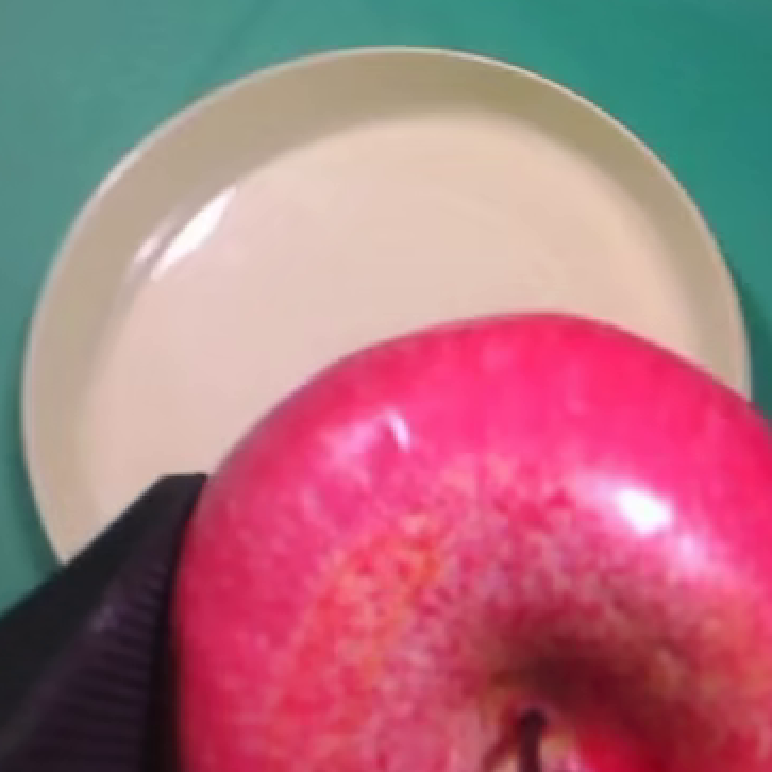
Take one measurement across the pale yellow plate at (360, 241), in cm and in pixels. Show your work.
Physical size ≈ 17.8 cm
Edge pixels: (25, 348), (680, 188)
Apparent size = √((680 - 25)² + (348 - 188)²) = 674 px
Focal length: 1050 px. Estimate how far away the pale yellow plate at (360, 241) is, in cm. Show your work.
Distance = focal length × physical size / apparent size = 1050 × 17.8 / 674 = 27.7 cm
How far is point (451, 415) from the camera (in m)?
0.090
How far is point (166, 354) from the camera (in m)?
0.288
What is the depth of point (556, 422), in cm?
8.9
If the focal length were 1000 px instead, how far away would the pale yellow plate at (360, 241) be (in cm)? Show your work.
Distance = focal length × physical size / apparent size = 1000 × 17.8 / 674 = 26.4 cm
